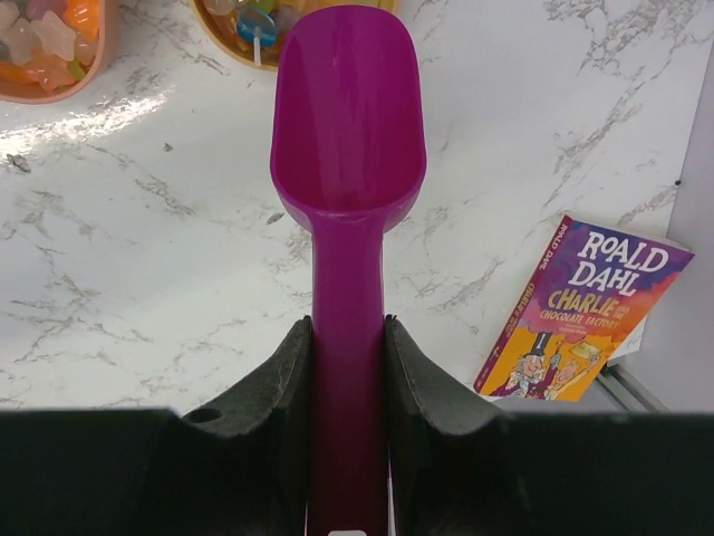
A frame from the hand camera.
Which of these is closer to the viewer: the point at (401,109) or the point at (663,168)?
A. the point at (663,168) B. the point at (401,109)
B
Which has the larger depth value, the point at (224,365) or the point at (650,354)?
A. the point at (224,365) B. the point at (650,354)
B
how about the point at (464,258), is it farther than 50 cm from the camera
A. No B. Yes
A
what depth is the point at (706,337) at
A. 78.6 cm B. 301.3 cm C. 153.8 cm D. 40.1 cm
D
